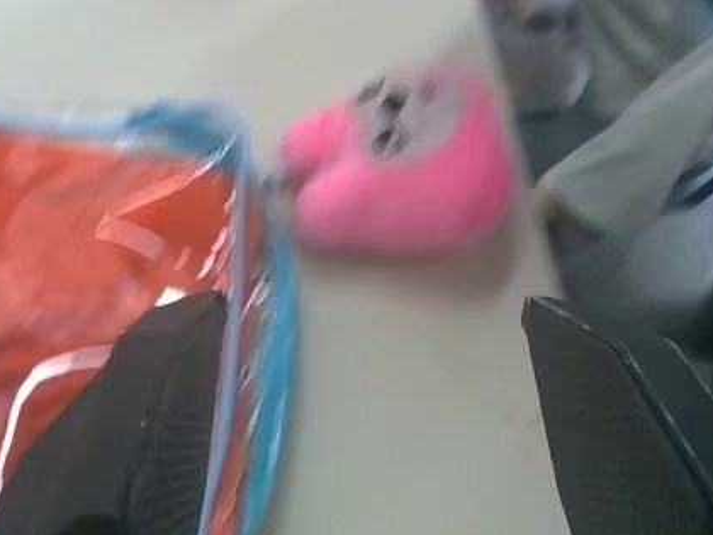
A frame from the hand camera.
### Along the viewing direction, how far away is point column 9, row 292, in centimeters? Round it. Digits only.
24

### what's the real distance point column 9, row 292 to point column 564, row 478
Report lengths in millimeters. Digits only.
215

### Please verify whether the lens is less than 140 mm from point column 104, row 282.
no

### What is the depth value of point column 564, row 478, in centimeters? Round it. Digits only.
9

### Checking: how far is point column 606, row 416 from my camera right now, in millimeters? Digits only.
76

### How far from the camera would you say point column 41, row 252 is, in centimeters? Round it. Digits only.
25

